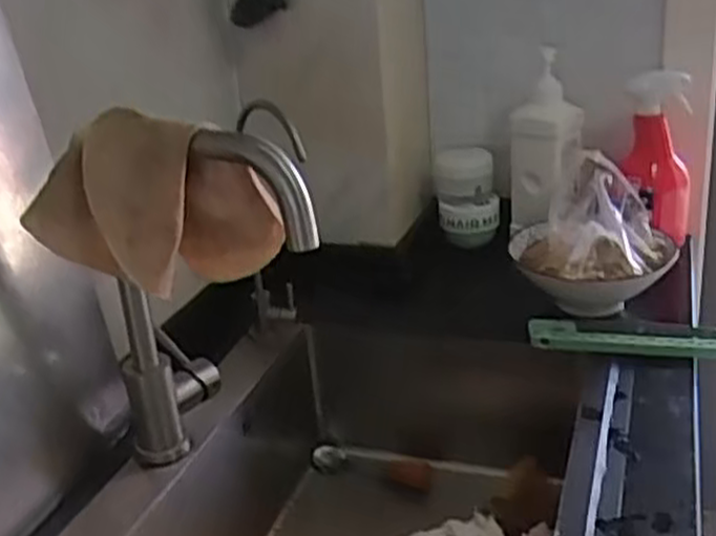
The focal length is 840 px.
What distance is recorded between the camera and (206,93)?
102.3 centimetres

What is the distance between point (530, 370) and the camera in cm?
113.0

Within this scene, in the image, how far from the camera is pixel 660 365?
91.5 cm

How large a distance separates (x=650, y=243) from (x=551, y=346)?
0.179 m

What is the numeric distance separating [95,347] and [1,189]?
0.182 metres

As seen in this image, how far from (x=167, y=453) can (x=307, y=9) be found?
575 millimetres

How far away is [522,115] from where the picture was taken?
3.447 ft

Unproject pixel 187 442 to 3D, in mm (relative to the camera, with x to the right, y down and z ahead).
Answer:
(-165, 168, 818)

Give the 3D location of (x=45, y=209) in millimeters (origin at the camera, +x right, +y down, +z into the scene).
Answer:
(-250, -47, 679)

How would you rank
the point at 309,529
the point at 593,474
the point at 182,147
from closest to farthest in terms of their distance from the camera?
the point at 182,147 < the point at 593,474 < the point at 309,529

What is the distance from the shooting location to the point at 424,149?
114.5 centimetres

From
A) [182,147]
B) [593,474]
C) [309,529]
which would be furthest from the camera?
[309,529]

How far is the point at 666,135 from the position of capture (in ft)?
3.716

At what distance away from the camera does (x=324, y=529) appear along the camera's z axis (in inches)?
42.09

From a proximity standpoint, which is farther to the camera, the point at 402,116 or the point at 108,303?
the point at 402,116

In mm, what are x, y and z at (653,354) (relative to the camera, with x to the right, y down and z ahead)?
(325, 95, 921)

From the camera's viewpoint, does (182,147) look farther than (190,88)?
No

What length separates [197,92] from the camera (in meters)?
1.004

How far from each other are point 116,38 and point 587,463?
25.14 inches

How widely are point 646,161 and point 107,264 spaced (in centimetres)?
70.3

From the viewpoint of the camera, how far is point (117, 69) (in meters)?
0.920

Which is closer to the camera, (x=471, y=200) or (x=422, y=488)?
(x=422, y=488)

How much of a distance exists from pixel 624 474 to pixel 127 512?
1.459ft
